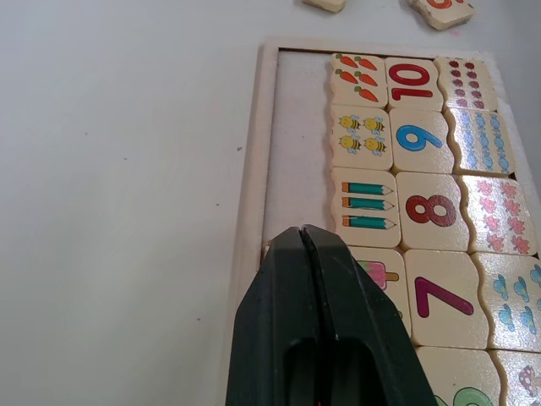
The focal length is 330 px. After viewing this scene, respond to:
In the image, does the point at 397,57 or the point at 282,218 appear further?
the point at 397,57

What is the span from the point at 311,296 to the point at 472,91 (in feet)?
0.526

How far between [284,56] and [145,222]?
0.378 feet

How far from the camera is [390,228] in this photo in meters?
0.135

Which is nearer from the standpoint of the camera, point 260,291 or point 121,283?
point 260,291

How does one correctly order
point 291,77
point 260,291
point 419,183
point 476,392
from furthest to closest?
1. point 291,77
2. point 419,183
3. point 476,392
4. point 260,291

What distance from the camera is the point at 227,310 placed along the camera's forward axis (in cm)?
12.1

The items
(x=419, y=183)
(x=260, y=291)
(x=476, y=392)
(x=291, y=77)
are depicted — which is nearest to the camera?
(x=260, y=291)

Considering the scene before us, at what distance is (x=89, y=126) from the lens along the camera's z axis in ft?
0.512

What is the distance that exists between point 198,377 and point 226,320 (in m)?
0.020

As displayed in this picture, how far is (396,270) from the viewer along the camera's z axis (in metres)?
0.127

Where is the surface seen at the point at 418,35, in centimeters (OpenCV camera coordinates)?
(8.7, -9.8, 19.3)

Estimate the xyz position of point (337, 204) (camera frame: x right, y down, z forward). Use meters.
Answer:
(0.028, 0.001, 0.139)

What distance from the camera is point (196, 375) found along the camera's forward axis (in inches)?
4.41

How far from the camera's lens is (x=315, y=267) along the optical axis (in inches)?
2.92

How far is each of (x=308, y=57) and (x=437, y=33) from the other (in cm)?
8.2

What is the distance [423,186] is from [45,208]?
0.161 m

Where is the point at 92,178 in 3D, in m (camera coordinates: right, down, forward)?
(-0.077, -0.011, 0.144)

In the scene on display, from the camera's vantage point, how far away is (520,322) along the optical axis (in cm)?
12.0

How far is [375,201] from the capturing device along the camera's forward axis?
0.140m

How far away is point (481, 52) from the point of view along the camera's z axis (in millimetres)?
189
